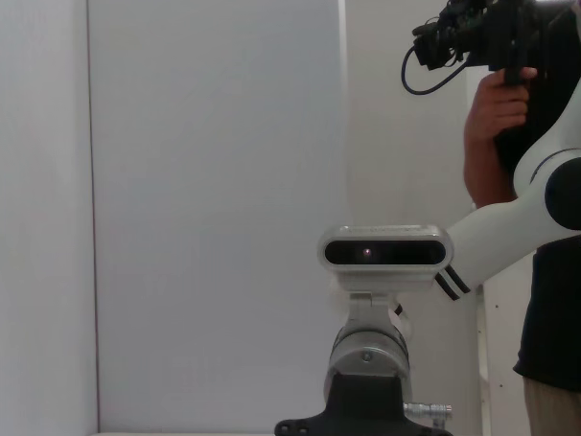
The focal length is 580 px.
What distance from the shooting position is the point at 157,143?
0.86 meters

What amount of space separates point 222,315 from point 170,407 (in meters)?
0.15

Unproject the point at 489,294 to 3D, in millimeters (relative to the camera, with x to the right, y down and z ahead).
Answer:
(567, 219, 1680)

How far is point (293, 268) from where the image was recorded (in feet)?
2.73

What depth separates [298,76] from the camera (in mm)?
839

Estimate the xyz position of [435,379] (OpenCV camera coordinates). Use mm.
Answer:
(408, 456, 1652)

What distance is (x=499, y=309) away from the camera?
1.68m

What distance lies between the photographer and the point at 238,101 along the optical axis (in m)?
0.85

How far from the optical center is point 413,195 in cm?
160.2

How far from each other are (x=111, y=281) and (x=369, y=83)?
3.336ft

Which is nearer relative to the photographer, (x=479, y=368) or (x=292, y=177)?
(x=292, y=177)

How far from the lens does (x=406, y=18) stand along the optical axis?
1609 millimetres

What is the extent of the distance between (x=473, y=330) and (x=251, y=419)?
3.286ft

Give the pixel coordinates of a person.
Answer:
(525, 142)

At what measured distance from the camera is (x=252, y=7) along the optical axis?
2.790 ft

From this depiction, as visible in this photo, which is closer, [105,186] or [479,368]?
[105,186]

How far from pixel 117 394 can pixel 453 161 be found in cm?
109.7
